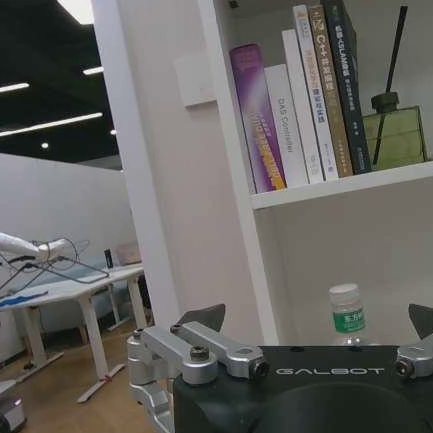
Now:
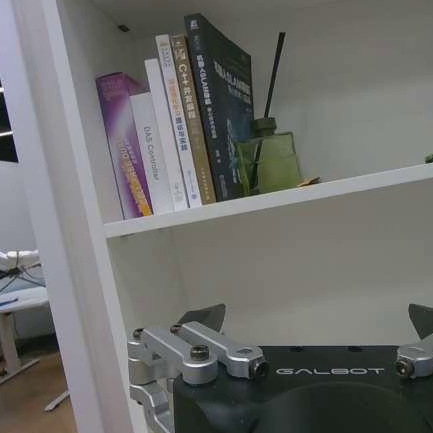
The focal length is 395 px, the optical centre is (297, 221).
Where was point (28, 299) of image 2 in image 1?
[57, 292]
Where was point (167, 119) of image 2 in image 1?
[303, 91]
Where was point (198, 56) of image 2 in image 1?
[337, 27]
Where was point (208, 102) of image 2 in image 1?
[346, 73]
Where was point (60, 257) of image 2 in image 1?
[158, 238]
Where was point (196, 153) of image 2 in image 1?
[333, 125]
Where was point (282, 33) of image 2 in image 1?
[404, 7]
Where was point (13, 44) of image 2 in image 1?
[115, 22]
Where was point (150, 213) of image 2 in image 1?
[284, 186]
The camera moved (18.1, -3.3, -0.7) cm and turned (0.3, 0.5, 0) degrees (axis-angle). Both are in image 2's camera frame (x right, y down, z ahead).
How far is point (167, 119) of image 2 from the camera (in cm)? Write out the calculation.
In image 1: (303, 91)
Lens distortion: small
Without the rotation = (303, 91) rotated by (-0.3, -0.5, 0) degrees = (300, 93)
Disparity in x = 300 - 167 = 133 px
Pixels from centre = 300 - 297 = 3 px
Depth = (focal length * move right - pixels from centre * move ahead) / disparity = (395 * 18.1 - 3 * (-0.7)) / 133 = (7149.5 - (-2.1)) / 133 = 7151.6 / 133 = 53.8 cm
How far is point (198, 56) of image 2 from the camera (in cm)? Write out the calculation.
In image 1: (337, 27)
Lens distortion: small
Without the rotation = (337, 27) rotated by (-0.3, -0.5, 0) degrees = (333, 30)
Disparity in x = 333 - 198 = 135 px
Pixels from centre = 333 - 297 = 36 px
Depth = (focal length * move right - pixels from centre * move ahead) / disparity = (395 * 18.1 - 36 * (-0.7)) / 135 = (7149.5 - (-25.2)) / 135 = 7174.7 / 135 = 53.1 cm
